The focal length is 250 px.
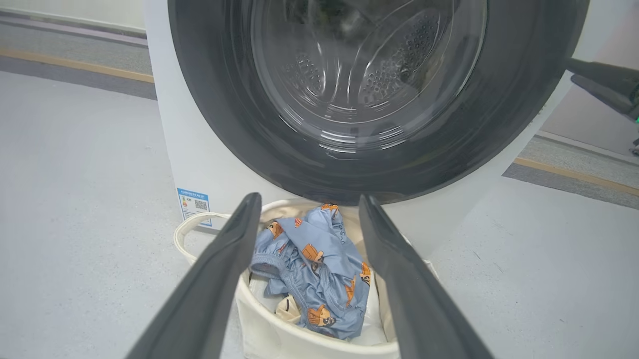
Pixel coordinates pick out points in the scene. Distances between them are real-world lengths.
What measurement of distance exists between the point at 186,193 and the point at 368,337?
46.6cm

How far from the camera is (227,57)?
1.090ft

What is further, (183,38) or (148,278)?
(148,278)

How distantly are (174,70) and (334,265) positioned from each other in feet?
1.26

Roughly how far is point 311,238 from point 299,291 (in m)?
0.09

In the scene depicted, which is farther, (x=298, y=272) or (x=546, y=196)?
(x=546, y=196)

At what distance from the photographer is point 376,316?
1.486 feet

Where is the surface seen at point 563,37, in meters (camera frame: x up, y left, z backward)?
(0.156, -0.278, -0.262)

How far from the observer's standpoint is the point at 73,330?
419mm

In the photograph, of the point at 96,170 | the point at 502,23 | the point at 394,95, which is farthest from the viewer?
the point at 96,170

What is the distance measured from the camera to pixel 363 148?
0.42m

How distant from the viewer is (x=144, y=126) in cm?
96.2

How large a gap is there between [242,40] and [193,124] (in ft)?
0.57

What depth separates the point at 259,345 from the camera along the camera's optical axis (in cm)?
39.0

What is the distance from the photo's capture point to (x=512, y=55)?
288 millimetres

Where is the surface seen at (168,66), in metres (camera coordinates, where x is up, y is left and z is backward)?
(0.165, 0.230, -0.364)

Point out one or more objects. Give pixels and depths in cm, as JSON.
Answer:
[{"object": "blue sticker", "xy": [193, 203], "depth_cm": 56.4}, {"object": "washing machine door", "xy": [224, 99], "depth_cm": 35.5}]

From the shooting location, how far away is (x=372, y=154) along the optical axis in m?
0.41
